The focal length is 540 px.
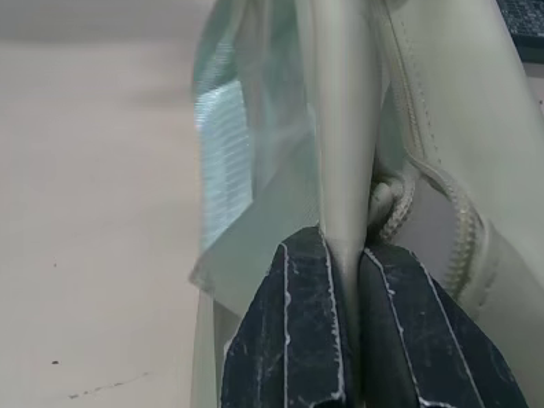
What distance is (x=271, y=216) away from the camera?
0.127 m

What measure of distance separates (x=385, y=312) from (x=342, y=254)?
16 mm

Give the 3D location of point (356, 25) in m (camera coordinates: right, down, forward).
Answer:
(0.018, -0.038, 0.113)

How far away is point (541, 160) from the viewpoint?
115 mm

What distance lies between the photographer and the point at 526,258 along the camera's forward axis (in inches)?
3.95

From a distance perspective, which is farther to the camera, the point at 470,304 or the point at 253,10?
the point at 253,10

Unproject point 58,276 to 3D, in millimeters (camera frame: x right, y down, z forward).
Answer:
(-92, 32, 240)

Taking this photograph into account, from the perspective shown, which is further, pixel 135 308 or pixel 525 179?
pixel 135 308

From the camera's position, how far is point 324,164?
9.6 cm

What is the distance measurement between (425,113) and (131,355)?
0.159 meters

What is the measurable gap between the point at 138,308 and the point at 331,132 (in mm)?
167

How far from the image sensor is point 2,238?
0.805 ft

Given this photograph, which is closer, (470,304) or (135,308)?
(470,304)

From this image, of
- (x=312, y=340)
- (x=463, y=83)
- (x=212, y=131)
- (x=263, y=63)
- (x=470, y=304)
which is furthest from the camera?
(x=212, y=131)

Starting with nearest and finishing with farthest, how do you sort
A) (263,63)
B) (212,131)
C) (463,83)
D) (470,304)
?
1. (470,304)
2. (463,83)
3. (263,63)
4. (212,131)

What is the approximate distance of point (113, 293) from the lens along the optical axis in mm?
241

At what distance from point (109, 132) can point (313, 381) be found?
255mm

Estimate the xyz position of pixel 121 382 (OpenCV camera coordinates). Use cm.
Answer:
(-6.0, 7.1, 22.0)

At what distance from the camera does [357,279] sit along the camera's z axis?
0.086 m

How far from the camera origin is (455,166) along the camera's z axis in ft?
0.396

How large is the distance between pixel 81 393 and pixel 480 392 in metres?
0.190

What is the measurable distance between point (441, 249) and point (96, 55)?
27.8 centimetres

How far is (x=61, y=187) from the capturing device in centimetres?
26.6
